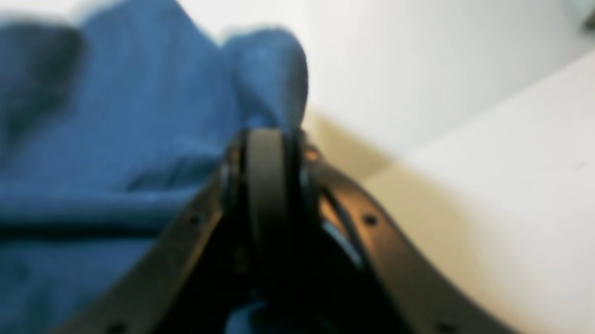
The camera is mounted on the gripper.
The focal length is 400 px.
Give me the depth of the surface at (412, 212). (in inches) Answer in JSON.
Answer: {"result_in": 7.6}
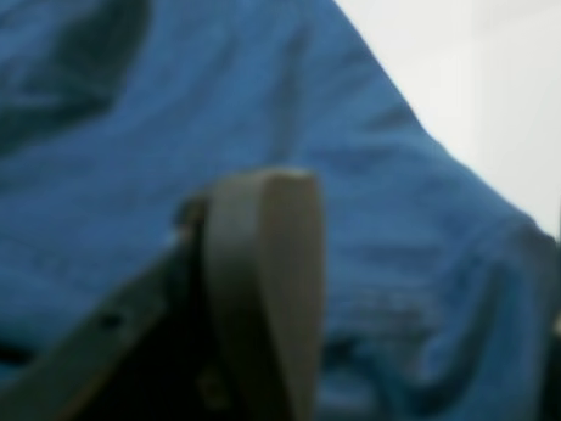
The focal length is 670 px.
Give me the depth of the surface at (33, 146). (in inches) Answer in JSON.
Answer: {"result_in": 9.0}
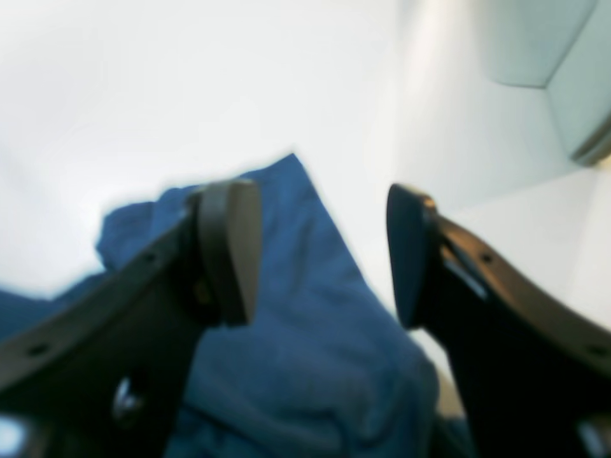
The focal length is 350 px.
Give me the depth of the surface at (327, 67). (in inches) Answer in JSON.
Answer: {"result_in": 13.2}
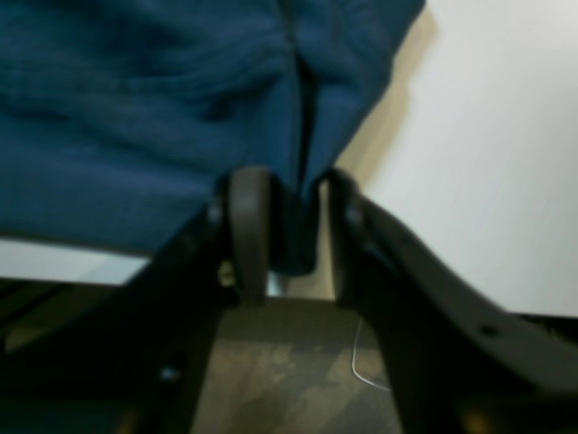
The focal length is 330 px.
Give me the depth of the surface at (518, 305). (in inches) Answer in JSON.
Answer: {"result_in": 5.1}
